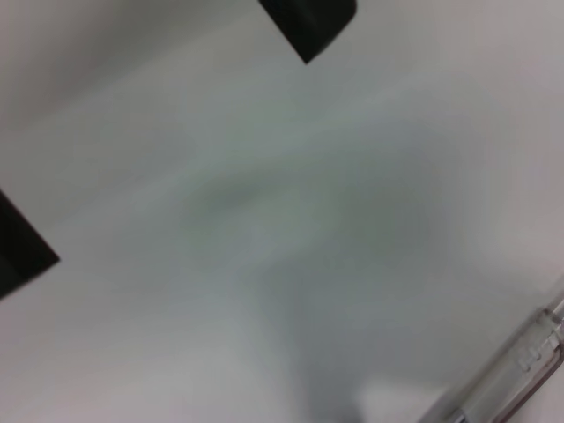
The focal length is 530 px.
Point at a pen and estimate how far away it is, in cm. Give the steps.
Position in the image: (515, 366)
Opposite edges: (495, 355), (532, 393)
Size in pixels = sqrt((532 - 495)^2 + (393 - 355)^2) = 53 px
True size ≈ 1.8 cm
Depth = focal length * true size / size in pixels = 530 * 1.8 / 53 = 18.0 cm
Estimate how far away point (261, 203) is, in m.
0.184
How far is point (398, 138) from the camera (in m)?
0.179
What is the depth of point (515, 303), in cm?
17.8
